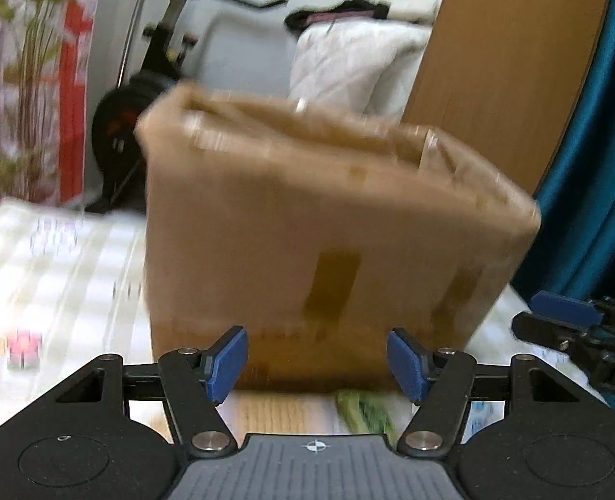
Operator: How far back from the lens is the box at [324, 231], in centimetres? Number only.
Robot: 21.0
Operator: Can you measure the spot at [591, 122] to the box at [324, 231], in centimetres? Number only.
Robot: 62.5
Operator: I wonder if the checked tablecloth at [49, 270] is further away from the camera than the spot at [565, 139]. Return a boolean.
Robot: False
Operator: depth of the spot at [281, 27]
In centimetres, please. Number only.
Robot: 111.1
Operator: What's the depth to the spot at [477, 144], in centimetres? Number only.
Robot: 60.9
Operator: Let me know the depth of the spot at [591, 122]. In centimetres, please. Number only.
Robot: 49.0
